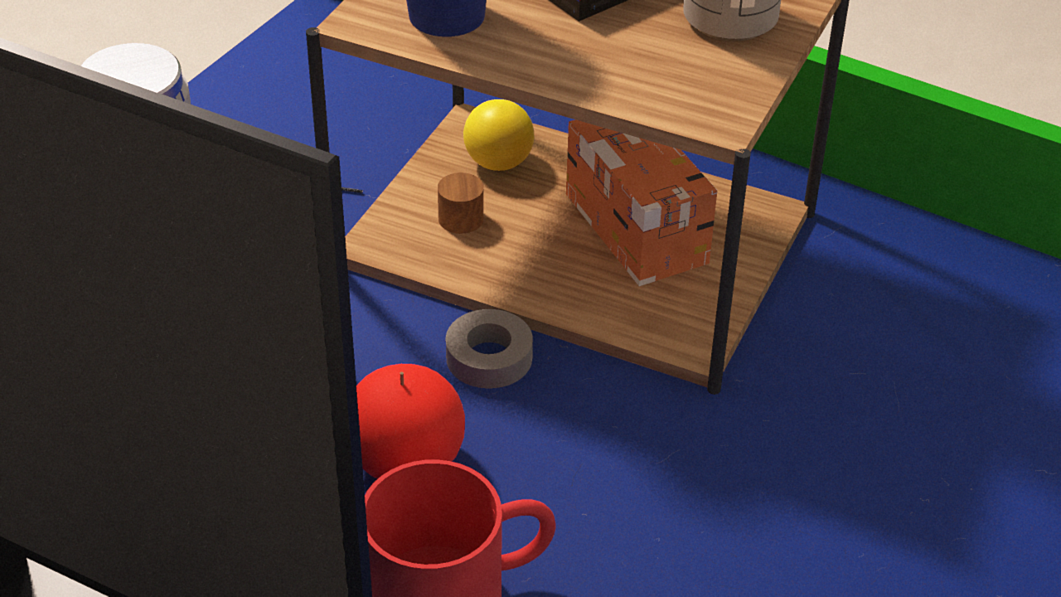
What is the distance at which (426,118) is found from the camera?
4.817 feet

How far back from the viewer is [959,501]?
1162 millimetres

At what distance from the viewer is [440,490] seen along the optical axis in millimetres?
1085

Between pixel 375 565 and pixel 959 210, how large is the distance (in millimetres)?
595

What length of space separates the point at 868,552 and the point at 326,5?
0.756 m

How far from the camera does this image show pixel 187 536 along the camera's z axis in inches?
35.82

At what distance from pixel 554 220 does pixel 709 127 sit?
0.870 ft

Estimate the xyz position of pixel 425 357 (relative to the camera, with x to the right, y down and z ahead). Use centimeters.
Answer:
(-7.6, 4.3, 125.6)

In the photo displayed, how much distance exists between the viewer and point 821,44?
3.130 meters

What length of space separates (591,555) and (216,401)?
1.235ft

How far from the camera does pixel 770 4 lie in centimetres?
116.9

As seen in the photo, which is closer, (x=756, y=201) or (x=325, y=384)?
(x=325, y=384)

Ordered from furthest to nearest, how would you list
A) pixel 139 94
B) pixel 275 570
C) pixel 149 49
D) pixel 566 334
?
pixel 149 49, pixel 566 334, pixel 275 570, pixel 139 94

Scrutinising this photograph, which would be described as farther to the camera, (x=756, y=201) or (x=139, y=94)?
(x=756, y=201)

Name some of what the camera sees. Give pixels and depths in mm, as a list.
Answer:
- box (641, 201): 1259 mm

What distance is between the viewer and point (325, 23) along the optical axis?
1.194 meters

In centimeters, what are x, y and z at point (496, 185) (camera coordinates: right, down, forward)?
(-2.7, -9.0, 138.6)

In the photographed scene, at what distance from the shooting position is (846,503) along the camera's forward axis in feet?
3.804
